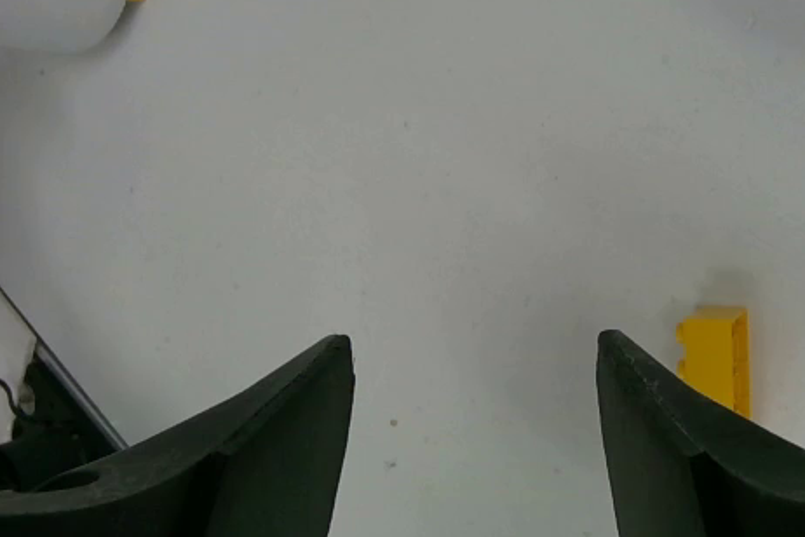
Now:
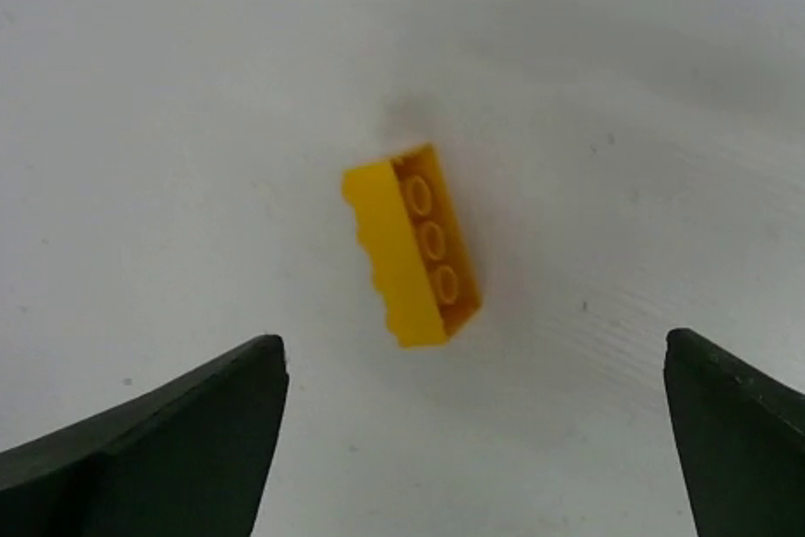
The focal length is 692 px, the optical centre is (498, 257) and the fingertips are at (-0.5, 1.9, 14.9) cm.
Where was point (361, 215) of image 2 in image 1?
[689, 351]
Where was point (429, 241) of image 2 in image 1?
[734, 382]
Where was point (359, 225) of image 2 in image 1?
[687, 359]
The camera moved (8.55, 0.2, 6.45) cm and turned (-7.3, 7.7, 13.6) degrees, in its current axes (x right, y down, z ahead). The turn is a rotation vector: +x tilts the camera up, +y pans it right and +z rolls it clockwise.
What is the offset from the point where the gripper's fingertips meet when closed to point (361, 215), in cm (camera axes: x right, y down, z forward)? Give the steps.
Match in image 1: (689, 351)
Lens distortion: small
Corrected for the turn = (689, 351) rotated by (7.3, -7.7, -13.6) degrees = (598, 227)
Parallax in x = 598 - 361 = 237 px
Pixels from centre = 598 - 498 = 100 px
Depth = (focal length * move right - pixels from centre * move ahead) / parallax = (692 * 8.55 - 100 * 6.45) / 237 = (5916.6 - 645) / 237 = 5271.6 / 237 = 22.2 cm
Right of the camera = (x - centre x) * depth / focal length = (361 - 498) * 22.2 / 692 = -4.4 cm
Down from the camera = (y - centre y) * depth / focal length = (215 - 257) * 22.2 / 692 = -1.3 cm
Offset = (right, down, depth) - fingertips = (-4.4, -1.3, 22.2) - (-0.5, 1.9, 14.9) = (-3.9, -3.2, 7.3) cm
Is that point where the fingertips would close? no
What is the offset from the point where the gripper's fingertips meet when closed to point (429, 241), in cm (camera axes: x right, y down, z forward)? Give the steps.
Match in image 1: (734, 382)
Lens distortion: small
Corrected for the turn = (734, 382) rotated by (7.3, -7.7, -13.6) degrees = (644, 245)
Parallax in x = 644 - 429 = 215 px
Pixels from centre = 644 - 498 = 146 px
Depth = (focal length * move right - pixels from centre * move ahead) / parallax = (692 * 8.55 - 146 * 6.45) / 215 = (5916.6 - 941.7) / 215 = 4974.9 / 215 = 23.1 cm
Right of the camera = (x - centre x) * depth / focal length = (429 - 498) * 23.1 / 692 = -2.3 cm
Down from the camera = (y - centre y) * depth / focal length = (241 - 257) * 23.1 / 692 = -0.5 cm
Offset = (right, down, depth) - fingertips = (-2.3, -0.5, 23.1) - (-0.5, 1.9, 14.9) = (-1.8, -2.4, 8.2) cm
Is that point where the fingertips would close? no
